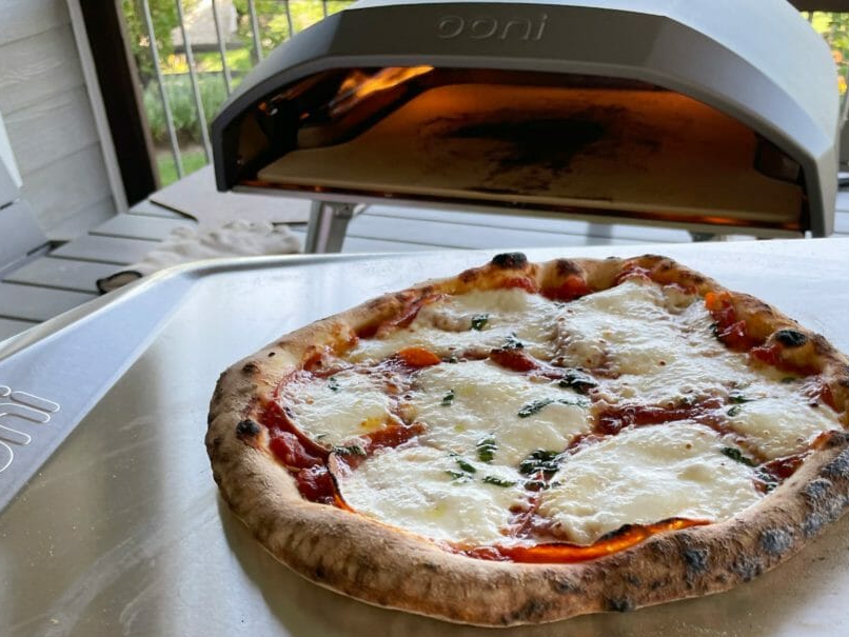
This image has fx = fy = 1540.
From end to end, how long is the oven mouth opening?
38.1 cm

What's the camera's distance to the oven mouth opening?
105.6 cm

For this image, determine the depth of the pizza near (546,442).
67.4 cm

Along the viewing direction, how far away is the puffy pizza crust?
58.7 cm

